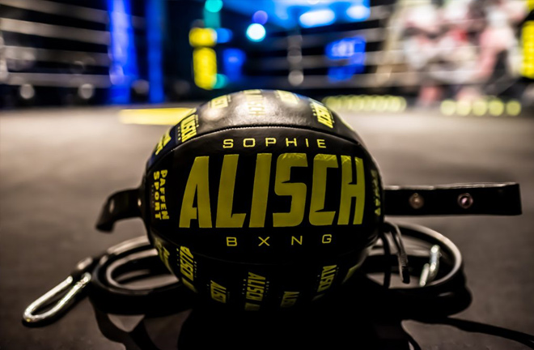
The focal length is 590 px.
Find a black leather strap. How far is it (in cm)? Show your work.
Position in the image: (454, 200)
Edges: (384, 200), (520, 198)
Span in the image = √((520 - 384)² + (200 - 198)²) = 136 px
True span ≈ 10.4 cm
Depth = focal length · true span / span in the image = 590 · 10.4 / 136 = 45.1 cm
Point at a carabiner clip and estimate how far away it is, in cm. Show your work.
Position in the image: (59, 305)
Edges: (24, 323), (90, 275)
Span in the image = √((90 - 24)² + (323 - 275)²) = 82 px
True span ≈ 6.1 cm
Depth = focal length · true span / span in the image = 590 · 6.1 / 82 = 43.9 cm
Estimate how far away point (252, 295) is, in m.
0.396
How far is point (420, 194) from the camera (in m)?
0.457
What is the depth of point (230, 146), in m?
0.389
